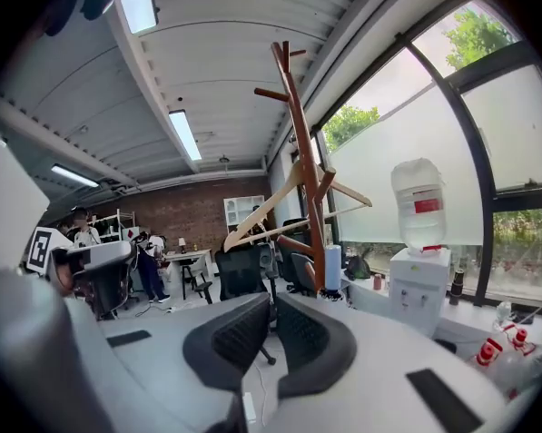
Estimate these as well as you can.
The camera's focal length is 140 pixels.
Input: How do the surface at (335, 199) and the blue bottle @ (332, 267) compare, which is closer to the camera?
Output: The blue bottle @ (332, 267), I think.
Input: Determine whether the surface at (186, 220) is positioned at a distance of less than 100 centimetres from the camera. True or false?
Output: false
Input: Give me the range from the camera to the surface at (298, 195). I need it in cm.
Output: About 285 centimetres.
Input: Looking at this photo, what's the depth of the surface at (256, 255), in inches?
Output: 58 inches or so.
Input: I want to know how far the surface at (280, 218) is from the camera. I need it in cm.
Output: I'd say 345 centimetres.
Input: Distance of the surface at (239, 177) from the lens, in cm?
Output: 374 centimetres or so.
